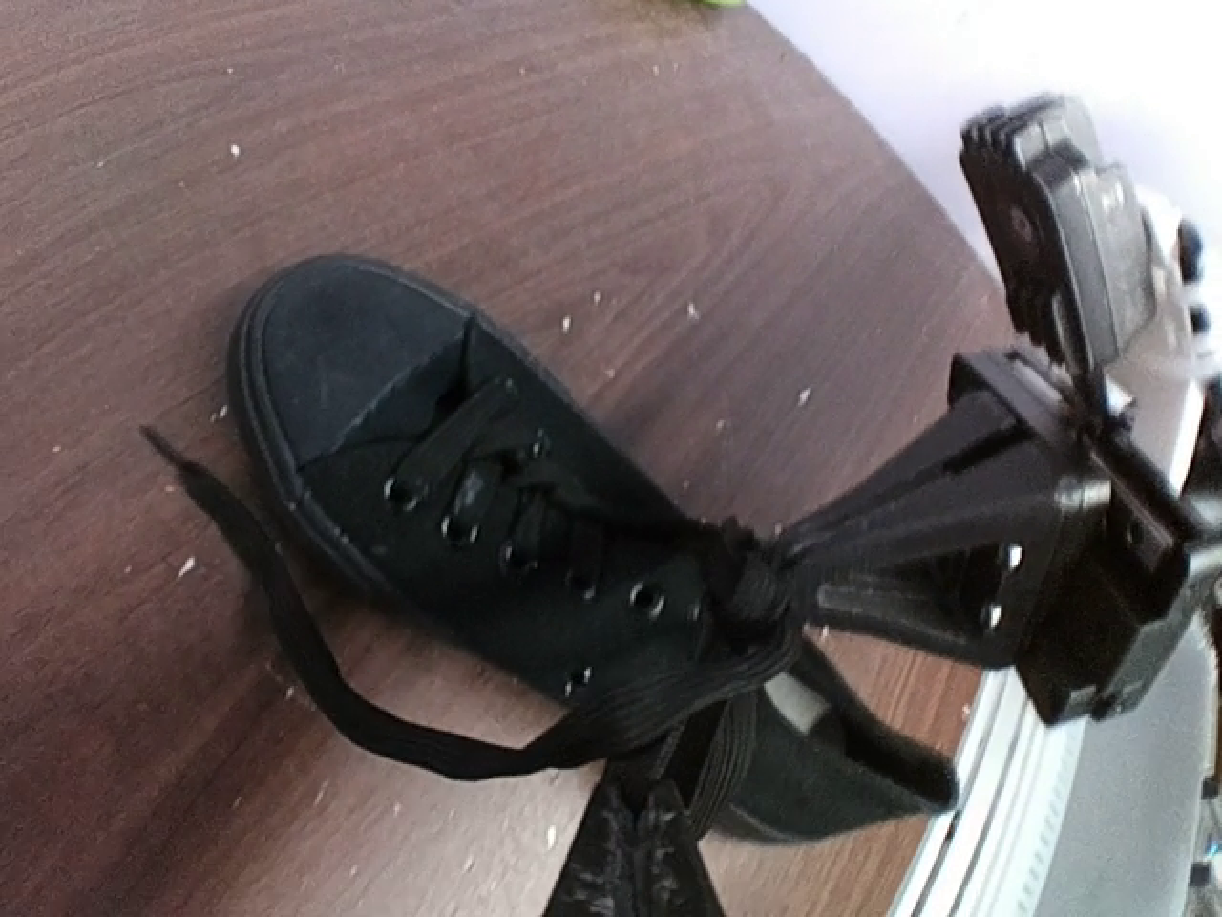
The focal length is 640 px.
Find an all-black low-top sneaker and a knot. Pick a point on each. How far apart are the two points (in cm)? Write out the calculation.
All-black low-top sneaker: pixel (417, 447), depth ≈ 14.7 cm
Knot: pixel (739, 577), depth ≈ 14.6 cm
Offset across the image ≈ 8.2 cm
Depth offset = 14.7 − 14.6 = 0.1 cm
Total distance = √(offset across the image² + depth offset²) = √(8.2² + 0.1²) = 8.2 cm
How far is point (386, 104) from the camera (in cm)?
23.7
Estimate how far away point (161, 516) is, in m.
0.148
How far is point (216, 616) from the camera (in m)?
0.148
